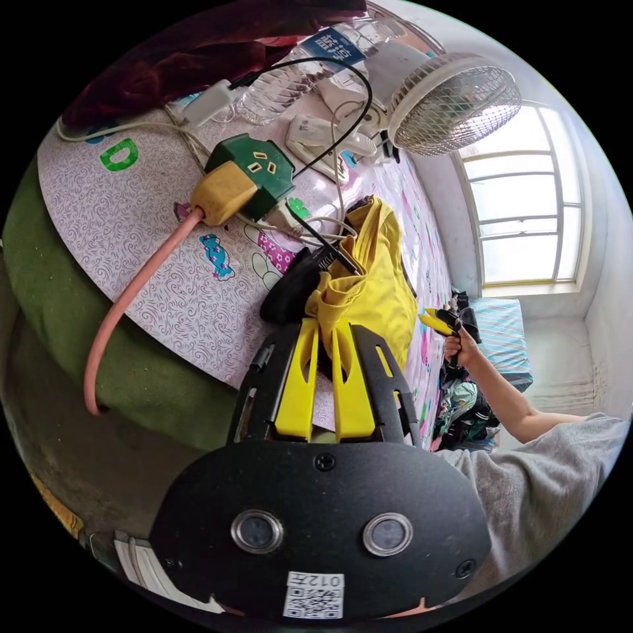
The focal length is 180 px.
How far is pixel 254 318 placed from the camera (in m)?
0.16

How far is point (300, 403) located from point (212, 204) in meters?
0.14

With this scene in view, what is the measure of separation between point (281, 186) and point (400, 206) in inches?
23.96

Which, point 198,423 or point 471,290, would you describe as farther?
point 471,290

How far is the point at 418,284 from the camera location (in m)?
0.61

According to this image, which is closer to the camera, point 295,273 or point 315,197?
point 295,273

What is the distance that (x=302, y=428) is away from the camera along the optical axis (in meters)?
0.06

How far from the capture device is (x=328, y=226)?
239 mm

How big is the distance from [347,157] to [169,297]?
0.44 metres

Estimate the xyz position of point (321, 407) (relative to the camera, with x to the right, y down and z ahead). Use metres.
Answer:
(0.002, 0.092, 0.187)

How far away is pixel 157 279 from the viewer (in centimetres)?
9.9

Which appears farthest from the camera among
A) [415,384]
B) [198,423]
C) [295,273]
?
[415,384]

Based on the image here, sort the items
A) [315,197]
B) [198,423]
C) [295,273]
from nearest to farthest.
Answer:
[198,423]
[295,273]
[315,197]

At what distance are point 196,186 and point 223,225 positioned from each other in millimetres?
48

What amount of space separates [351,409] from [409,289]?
0.42 metres

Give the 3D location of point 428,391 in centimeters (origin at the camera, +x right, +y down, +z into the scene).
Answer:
(52.1, 32.8, 75.5)

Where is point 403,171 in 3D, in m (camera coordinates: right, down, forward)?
(0.454, -0.812, 0.746)

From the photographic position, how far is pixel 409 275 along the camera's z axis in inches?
20.63

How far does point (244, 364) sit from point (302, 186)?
0.23m

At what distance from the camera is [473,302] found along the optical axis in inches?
76.73

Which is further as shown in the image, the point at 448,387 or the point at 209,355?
the point at 448,387

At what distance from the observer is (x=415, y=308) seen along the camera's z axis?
0.44 metres

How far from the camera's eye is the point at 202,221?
0.407 ft
